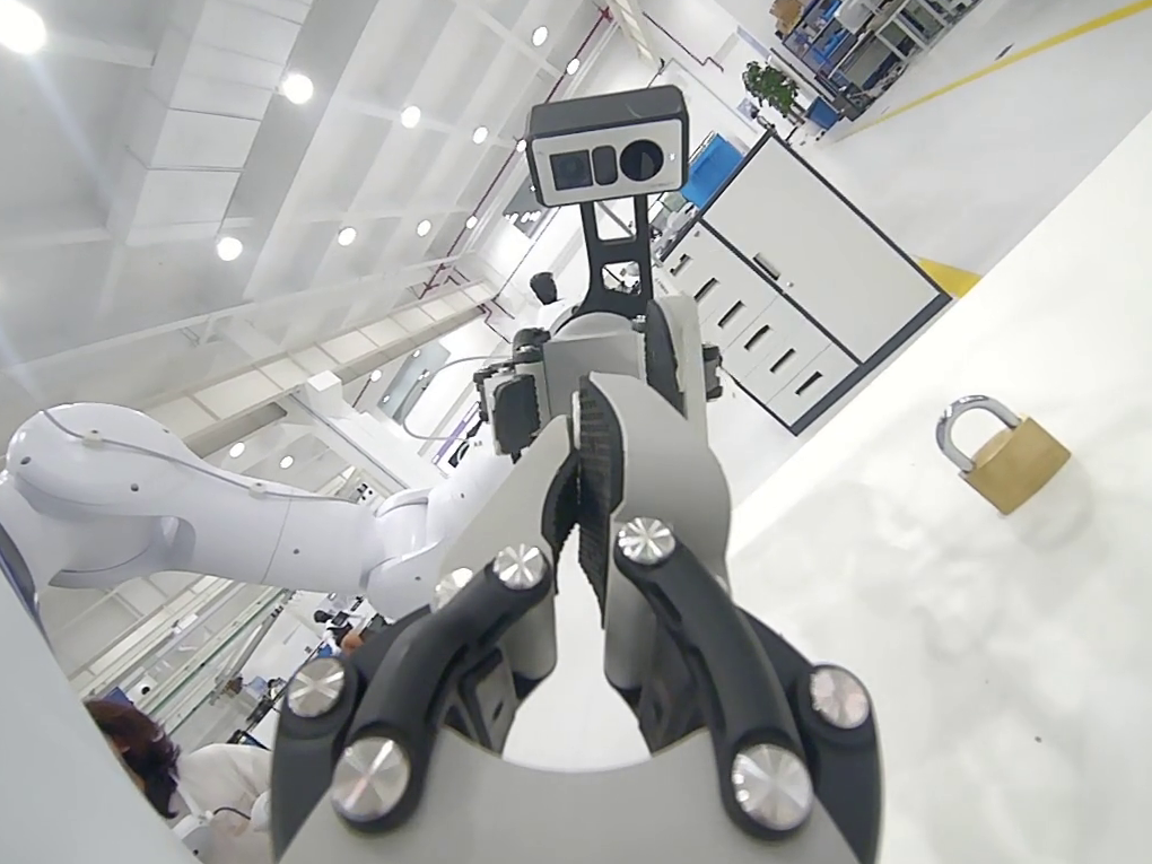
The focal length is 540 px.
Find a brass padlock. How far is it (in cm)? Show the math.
Position in the image: (1021, 455)
Edge pixels: (965, 481), (1022, 418)
Span in pixels = sqrt((1022 - 965)**2 + (481 - 418)**2) = 85 px
Real span ~ 4.4 cm
Distance = focal length * real span / span in pixels = 540 * 4.4 / 85 = 28.0 cm
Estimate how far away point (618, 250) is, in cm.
27.8
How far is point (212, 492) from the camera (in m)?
0.448
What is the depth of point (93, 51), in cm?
243.8
